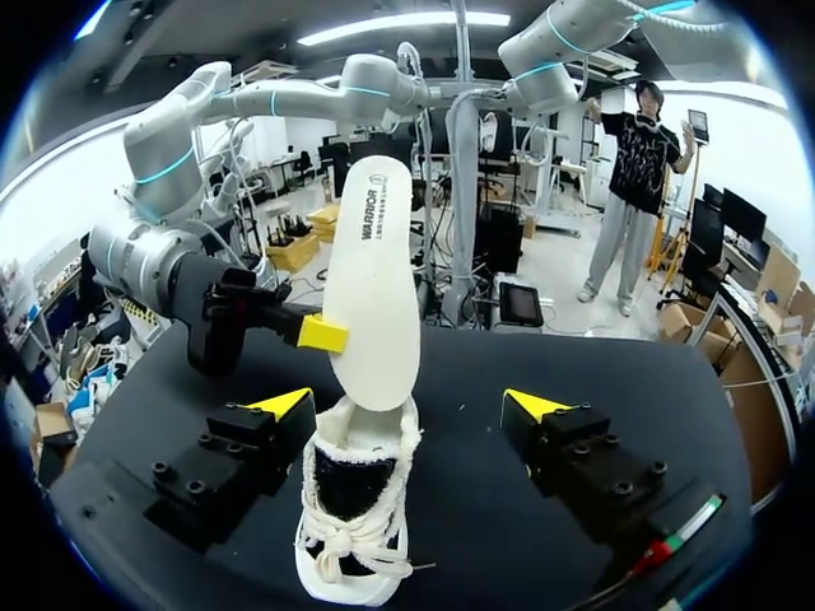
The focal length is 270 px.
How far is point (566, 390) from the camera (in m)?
0.304
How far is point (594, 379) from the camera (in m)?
0.309
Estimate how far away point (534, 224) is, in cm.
268.8
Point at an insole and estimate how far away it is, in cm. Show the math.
Pixel: (369, 298)
Edge pixels: (324, 287), (413, 281)
Apparent size = sqrt((413 - 324)^2 + (287 - 281)^2) = 89 px
True size ≈ 7.9 cm
Distance = focal length * true size / apparent size = 270 * 7.9 / 89 = 24.0 cm
